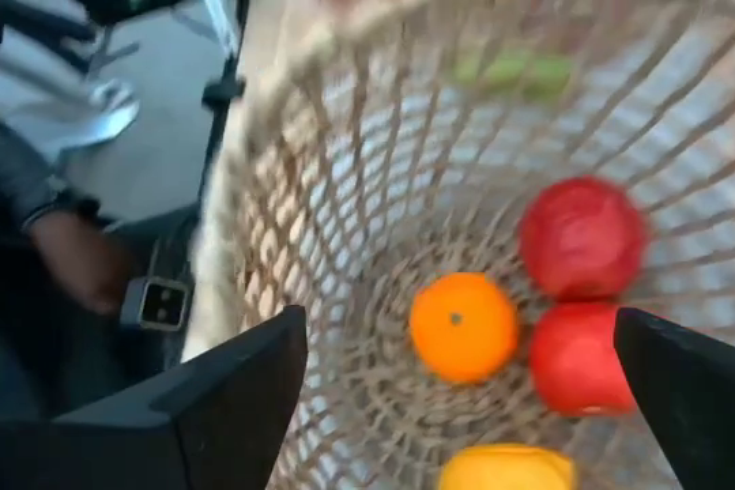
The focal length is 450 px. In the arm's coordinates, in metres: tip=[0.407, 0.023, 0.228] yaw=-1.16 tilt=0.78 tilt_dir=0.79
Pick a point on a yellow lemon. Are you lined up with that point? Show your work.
Yellow lemon: pixel (508, 468)
Spot straight below the gripper: (544, 372)
Error right in the picture ≈ -0.022 m
Error up in the picture ≈ -0.051 m
Picture right, in the arm's axes = (cos(yaw), sin(yaw)) = (cos(-1.16), sin(-1.16)) = (0.399, -0.917)
Picture up, in the arm's axes = (-sin(yaw), cos(yaw)) = (0.917, 0.399)
Move = error right * picture right + error up * picture up = -0.022 * (0.399, -0.917) + (-0.051) * (0.917, 0.399) = (-0.056, 0.000) m
Goal = tip + move = (0.407, 0.023) + (-0.056, 0.000) = (0.351, 0.023) m
Distance to move = sqrt((-0.056)^2 + 0.000^2) = 0.056 m
Lined up (within 0.02 m)? 0.056 >= 0.02, so no
